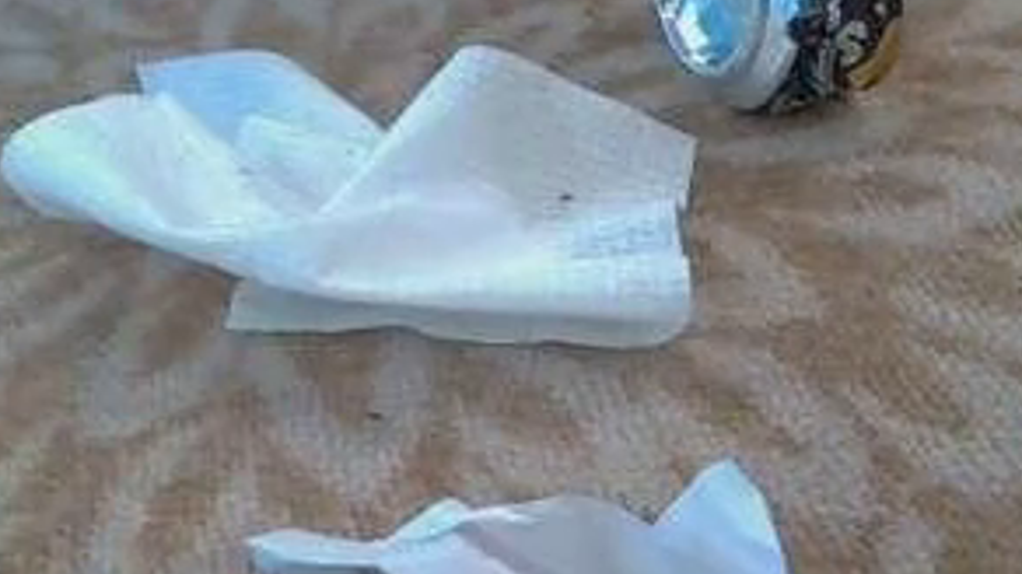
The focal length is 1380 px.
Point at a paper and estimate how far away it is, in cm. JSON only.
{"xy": [509, 215], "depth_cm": 33.1}
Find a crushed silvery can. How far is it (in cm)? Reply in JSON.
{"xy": [778, 1], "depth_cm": 34.3}
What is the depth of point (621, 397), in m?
0.30
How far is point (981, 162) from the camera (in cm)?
35.0
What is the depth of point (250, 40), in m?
0.46
